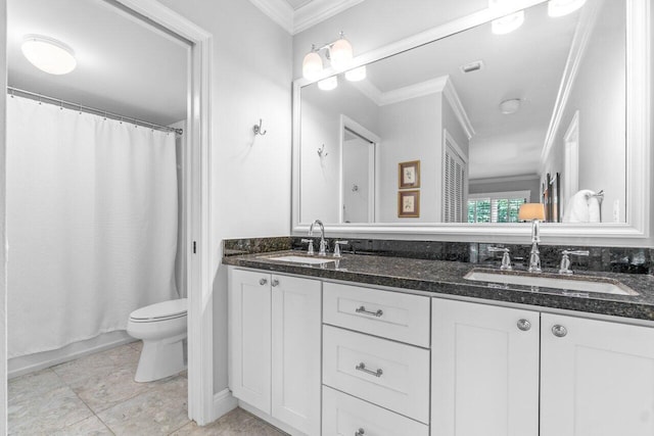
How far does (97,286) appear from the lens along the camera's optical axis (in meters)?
2.57

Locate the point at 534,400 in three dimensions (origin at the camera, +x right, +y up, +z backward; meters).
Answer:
(0.60, -0.53, -0.90)

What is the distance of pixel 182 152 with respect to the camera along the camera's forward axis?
3195mm

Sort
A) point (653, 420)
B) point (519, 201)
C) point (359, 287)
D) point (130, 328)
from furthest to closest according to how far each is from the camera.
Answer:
1. point (130, 328)
2. point (519, 201)
3. point (359, 287)
4. point (653, 420)

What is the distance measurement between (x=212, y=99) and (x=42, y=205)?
169 centimetres

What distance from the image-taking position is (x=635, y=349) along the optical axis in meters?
0.79

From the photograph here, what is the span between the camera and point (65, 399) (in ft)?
6.09

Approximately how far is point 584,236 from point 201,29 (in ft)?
6.73

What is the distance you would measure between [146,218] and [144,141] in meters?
0.72

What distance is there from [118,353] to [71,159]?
1593mm

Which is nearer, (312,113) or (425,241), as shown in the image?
(425,241)

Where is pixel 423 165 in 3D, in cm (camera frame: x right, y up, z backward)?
(53, 29, -171)

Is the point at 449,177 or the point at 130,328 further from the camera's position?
the point at 130,328

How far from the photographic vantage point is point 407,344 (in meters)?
1.11

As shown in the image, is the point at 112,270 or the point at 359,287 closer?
the point at 359,287

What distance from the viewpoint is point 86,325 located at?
8.15 ft

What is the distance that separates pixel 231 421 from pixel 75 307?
1.71 m

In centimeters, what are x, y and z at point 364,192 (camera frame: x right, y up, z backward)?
(23, 16, -195)

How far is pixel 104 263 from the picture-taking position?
104 inches

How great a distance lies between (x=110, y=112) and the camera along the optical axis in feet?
9.62

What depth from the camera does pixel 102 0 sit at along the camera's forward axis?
4.38ft

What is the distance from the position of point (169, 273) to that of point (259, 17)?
2.36 metres

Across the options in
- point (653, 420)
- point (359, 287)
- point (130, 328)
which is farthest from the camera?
point (130, 328)
